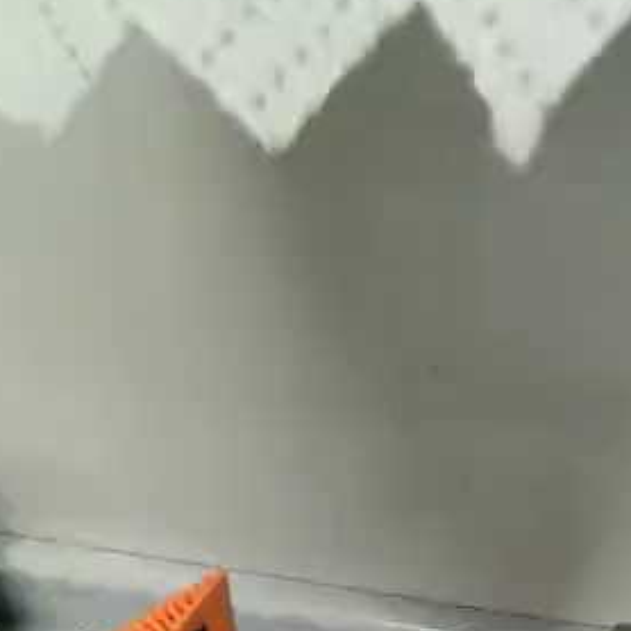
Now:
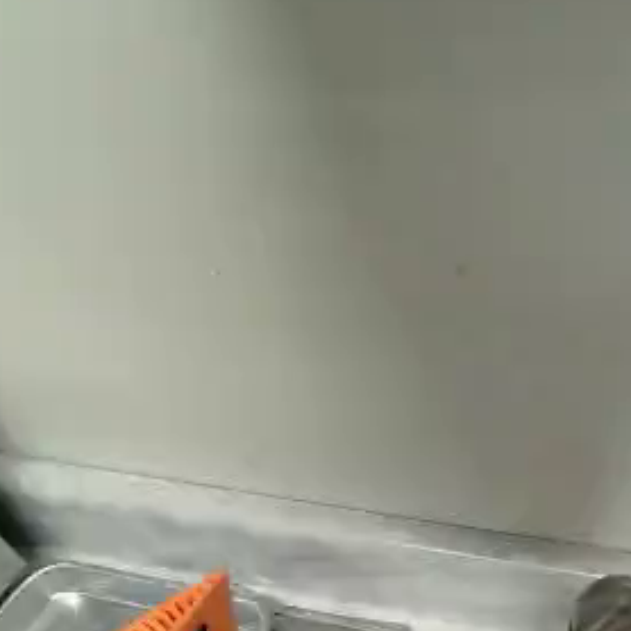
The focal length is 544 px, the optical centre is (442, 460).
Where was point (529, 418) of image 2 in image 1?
[507, 501]
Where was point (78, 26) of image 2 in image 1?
[92, 159]
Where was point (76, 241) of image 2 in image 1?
[79, 339]
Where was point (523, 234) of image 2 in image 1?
[494, 338]
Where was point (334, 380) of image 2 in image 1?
[320, 465]
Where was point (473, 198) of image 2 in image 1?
[447, 307]
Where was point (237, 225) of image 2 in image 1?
[231, 327]
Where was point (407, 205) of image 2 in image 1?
[388, 312]
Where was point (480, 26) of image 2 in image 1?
[449, 167]
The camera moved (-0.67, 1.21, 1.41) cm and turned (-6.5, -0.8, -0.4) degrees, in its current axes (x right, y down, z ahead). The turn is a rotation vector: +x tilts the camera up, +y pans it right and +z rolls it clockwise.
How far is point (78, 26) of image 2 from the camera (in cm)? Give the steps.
Match in image 1: (92, 159)
Lens distortion: too large to triangulate
Estimated depth ≈ 22.5 cm
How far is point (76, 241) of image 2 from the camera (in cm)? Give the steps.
Match in image 1: (79, 339)
Lens distortion: small
With the camera's turn undone = (79, 339) rotated by (6.5, 0.8, 0.4) degrees = (79, 271)
Disparity in y = 271 − 241 = 30 px
Pixels from centre = 271 − 460 = -189 px
Depth = (focal length × move down − pixels from centre × move ahead) / disparity = (544 × 1.21 − (-189) × 1.41) / 30 = (658.24 − (-266.49)) / 30 = 924.73 / 30 = 30.8 cm
